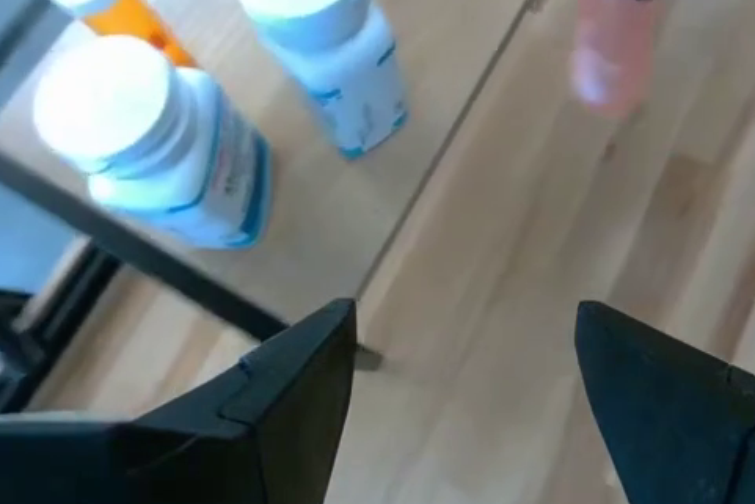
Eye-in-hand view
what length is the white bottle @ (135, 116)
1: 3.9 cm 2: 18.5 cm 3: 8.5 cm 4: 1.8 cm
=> 3
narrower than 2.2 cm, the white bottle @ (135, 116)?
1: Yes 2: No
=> 2
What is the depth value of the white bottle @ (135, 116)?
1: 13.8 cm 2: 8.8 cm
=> 1
